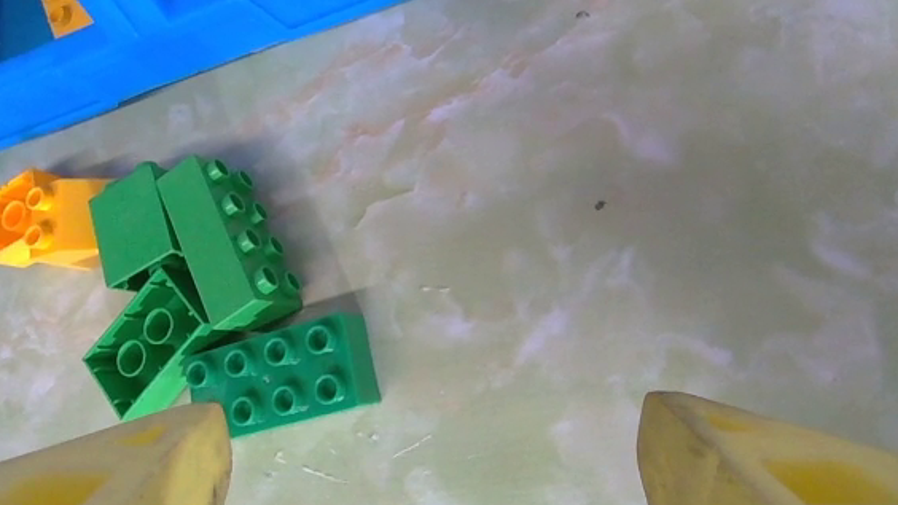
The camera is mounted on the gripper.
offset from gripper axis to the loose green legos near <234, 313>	Left 6.5 centimetres and down 5.4 centimetres.
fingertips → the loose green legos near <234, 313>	13.2 centimetres.
